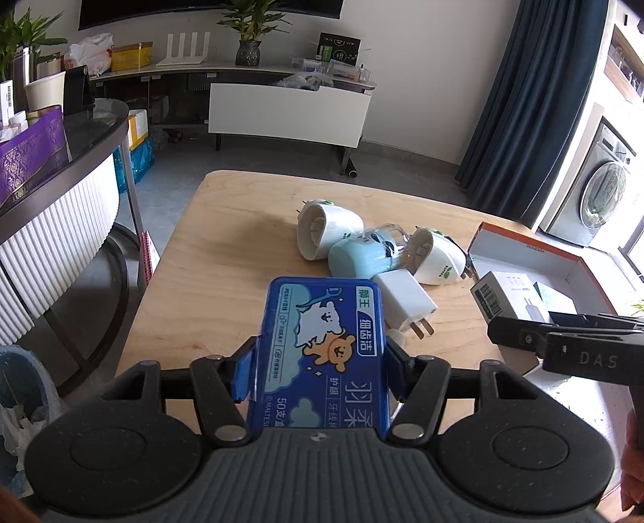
Can you tell how far the spot at (x=305, y=20) is from the camera? (in centimetres) Use a full sentence.
Answer:
The spot at (x=305, y=20) appears at a camera distance of 101.2 cm.
Measure the spot at (x=247, y=476) to the spot at (x=424, y=333), straight line. (in centimetres) Use a full sentence.
Answer:
The straight-line distance between the spot at (x=247, y=476) and the spot at (x=424, y=333) is 22.4 cm.
From where this photo was taken, how far away is the spot at (x=194, y=250)? (in centimetres) Use a full sentence.
Answer:
In this image, the depth of the spot at (x=194, y=250) is roughly 26.7 cm.
Please compute the straight-line distance between the spot at (x=535, y=138) and the spot at (x=196, y=286). (in centimetres) Use a full sentence.
Answer:
The spot at (x=535, y=138) and the spot at (x=196, y=286) sit about 135.9 cm from each other.
Report the point-to-point distance between the spot at (x=329, y=55) and the spot at (x=194, y=250). (in centimetres) Use a full sentence.
Answer:
The 3D distance between the spot at (x=329, y=55) and the spot at (x=194, y=250) comes to 129.7 cm.
